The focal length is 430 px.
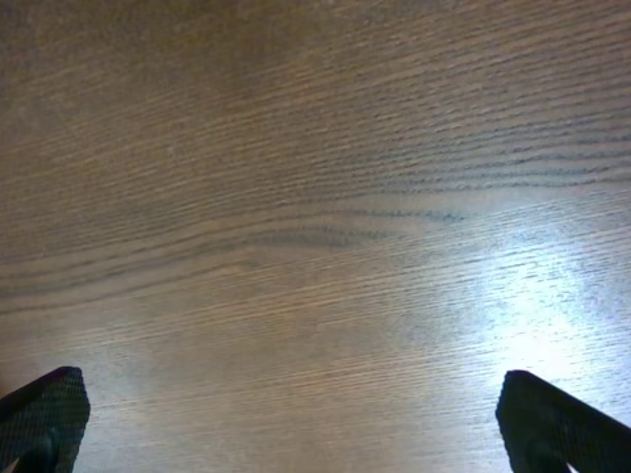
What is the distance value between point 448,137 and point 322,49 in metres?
0.06

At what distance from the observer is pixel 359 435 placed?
0.810 feet

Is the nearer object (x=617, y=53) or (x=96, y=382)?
(x=617, y=53)

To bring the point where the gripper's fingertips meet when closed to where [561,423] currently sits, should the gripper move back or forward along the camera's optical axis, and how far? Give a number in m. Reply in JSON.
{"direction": "back", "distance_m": 0.019}

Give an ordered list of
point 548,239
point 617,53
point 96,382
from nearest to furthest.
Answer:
point 617,53, point 548,239, point 96,382

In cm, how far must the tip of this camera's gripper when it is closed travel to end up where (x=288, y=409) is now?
15.9

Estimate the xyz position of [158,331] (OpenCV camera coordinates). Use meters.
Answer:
(-0.083, 0.050, 0.221)

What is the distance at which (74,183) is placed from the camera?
0.623 feet

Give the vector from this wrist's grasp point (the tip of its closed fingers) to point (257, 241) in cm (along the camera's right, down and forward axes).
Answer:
(-2.2, -3.2, 10.5)

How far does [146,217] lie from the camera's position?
0.20 m

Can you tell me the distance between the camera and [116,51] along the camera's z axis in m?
0.17

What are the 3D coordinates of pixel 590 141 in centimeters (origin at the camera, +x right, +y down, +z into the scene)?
(11.2, -3.9, 17.8)

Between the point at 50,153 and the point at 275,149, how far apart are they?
0.335ft

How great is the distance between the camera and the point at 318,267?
204 mm

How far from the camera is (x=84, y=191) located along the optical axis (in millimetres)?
191

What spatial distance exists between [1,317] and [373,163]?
21.2cm

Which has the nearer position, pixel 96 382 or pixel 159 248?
pixel 159 248

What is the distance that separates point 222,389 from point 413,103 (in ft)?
0.58

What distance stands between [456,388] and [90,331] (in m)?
0.20

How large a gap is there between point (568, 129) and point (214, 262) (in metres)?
0.16

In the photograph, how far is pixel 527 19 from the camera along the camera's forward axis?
16.2 centimetres

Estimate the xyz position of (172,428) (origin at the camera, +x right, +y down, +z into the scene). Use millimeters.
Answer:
(-85, 115, 249)

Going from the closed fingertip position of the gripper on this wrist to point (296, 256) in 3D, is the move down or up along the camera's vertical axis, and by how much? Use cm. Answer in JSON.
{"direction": "up", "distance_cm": 2.5}

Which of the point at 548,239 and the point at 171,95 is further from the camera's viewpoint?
the point at 548,239

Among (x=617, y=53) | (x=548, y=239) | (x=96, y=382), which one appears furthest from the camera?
(x=96, y=382)

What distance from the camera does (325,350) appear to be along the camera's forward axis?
22.3cm

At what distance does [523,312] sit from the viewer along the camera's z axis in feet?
0.69
